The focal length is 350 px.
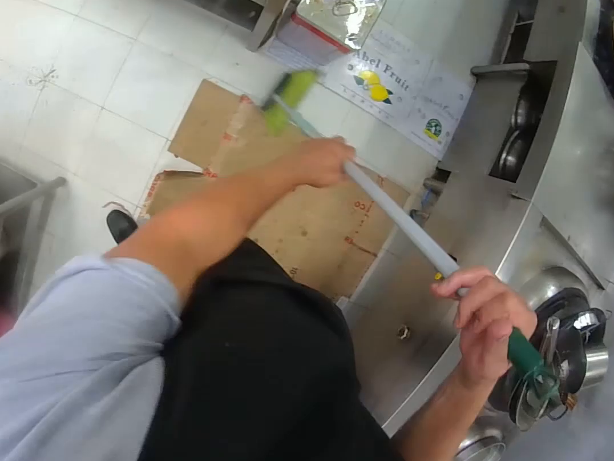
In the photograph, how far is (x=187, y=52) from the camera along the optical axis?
1207mm

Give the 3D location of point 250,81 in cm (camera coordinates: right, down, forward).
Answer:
(-21.2, -58.0, 127.7)

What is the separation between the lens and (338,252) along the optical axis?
164.9 centimetres

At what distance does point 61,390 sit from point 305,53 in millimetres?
1411

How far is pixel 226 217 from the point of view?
0.41m

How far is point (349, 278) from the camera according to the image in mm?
1726

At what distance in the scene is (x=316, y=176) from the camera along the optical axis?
55.7cm

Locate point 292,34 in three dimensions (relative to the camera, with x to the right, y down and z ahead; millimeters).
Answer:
(-36, -777, 1249)

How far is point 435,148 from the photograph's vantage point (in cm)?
158.6

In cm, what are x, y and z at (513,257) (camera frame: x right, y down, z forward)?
(57.7, 8.6, 85.6)

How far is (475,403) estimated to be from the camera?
342 mm

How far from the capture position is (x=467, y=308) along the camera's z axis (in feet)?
1.02

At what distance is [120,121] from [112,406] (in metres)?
1.34

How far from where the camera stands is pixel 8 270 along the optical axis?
0.95m

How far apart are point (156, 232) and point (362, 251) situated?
140.4 cm

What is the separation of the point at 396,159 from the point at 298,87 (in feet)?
1.80
